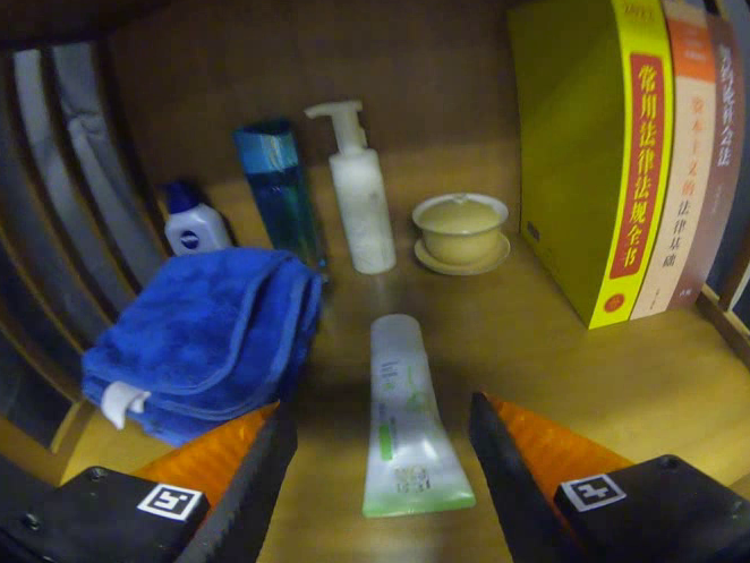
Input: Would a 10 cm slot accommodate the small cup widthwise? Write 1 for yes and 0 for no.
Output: 1
